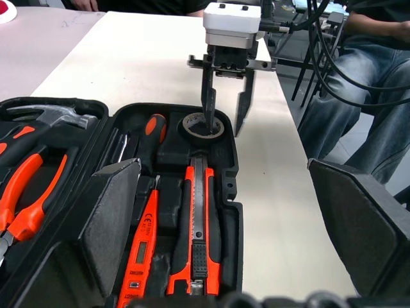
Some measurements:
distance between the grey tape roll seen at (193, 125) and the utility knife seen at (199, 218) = 127 millimetres
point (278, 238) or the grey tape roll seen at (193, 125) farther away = the grey tape roll seen at (193, 125)
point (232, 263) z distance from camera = 190 millimetres
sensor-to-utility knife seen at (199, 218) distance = 216 millimetres
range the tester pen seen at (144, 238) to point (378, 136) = 948 millimetres
